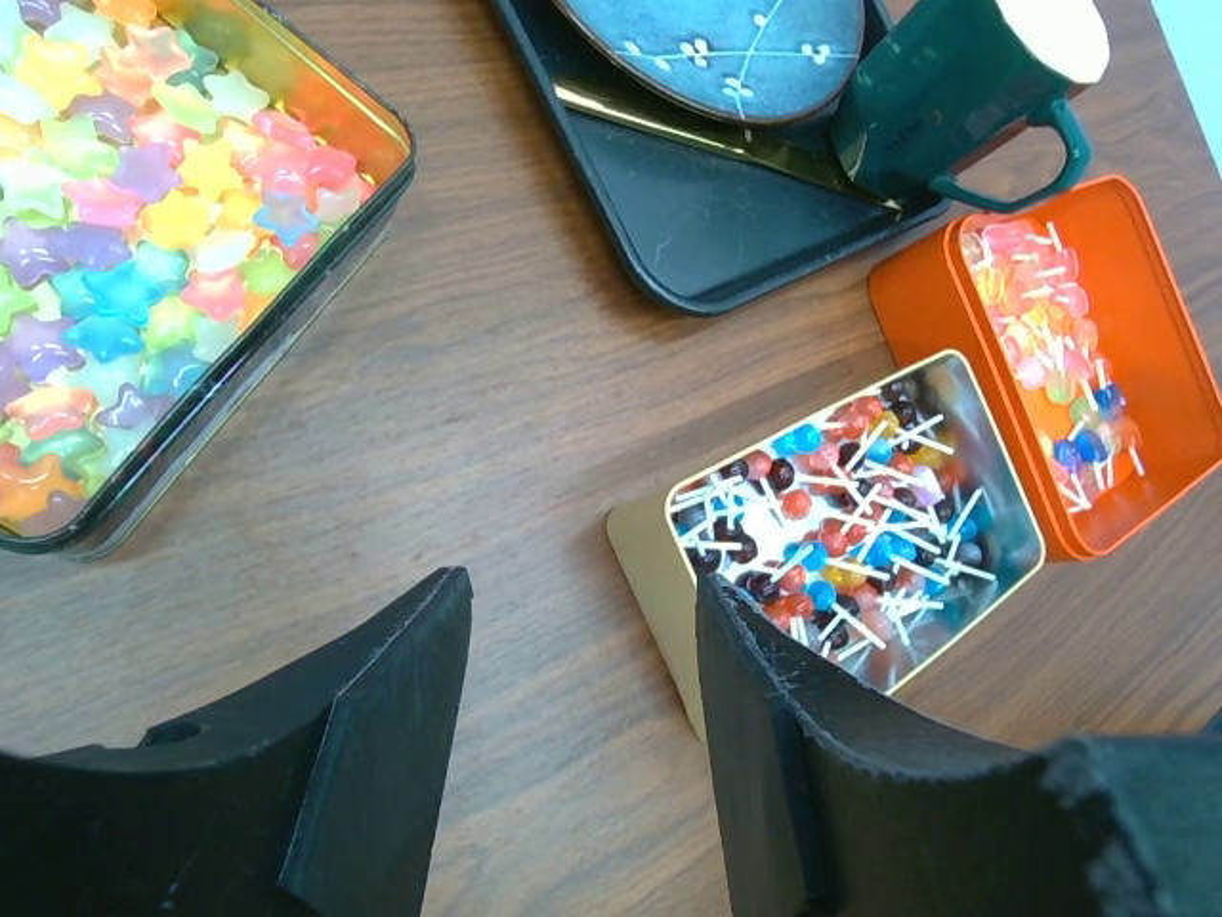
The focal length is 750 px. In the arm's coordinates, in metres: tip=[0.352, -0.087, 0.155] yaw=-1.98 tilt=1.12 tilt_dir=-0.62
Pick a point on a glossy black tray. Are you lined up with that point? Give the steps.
Glossy black tray: pixel (711, 230)
Spot straight below the gripper: (438, 613)
Offset right in the picture ≈ 0.120 m
Offset up in the picture ≈ 0.186 m
Picture right, in the arm's axes = (cos(yaw), sin(yaw)) = (cos(-1.98), sin(-1.98)) = (-0.398, -0.917)
Picture up, in the arm's axes = (-sin(yaw), cos(yaw)) = (0.917, -0.398)
Move = offset right × picture right + offset up × picture up = 0.120 × (-0.398, -0.917) + 0.186 × (0.917, -0.398) = (0.123, -0.184) m
New position = tip + move = (0.352, -0.087) + (0.123, -0.184) = (0.475, -0.271) m
Distance to move = √(0.123² + (-0.184)²) = 0.221 m
Lined up (within 0.02 m)? 0.221 ≥ 0.02, so no
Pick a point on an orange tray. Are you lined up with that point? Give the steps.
Orange tray: pixel (923, 291)
Spot straight below the gripper: (438, 613)
Offset right in the picture ≈ 0.229 m
Offset up in the picture ≈ 0.165 m
Picture right, in the arm's axes = (cos(yaw), sin(yaw)) = (cos(-1.98), sin(-1.98)) = (-0.398, -0.917)
Picture up, in the arm's axes = (-sin(yaw), cos(yaw)) = (0.917, -0.398)
Move = offset right × picture right + offset up × picture up = 0.229 × (-0.398, -0.917) + 0.165 × (0.917, -0.398) = (0.060, -0.276) m
New position = tip + move = (0.352, -0.087) + (0.060, -0.276) = (0.412, -0.363) m
Distance to move = √(0.060² + (-0.276)²) = 0.282 m
Lined up (within 0.02 m)? 0.282 ≥ 0.02, so no
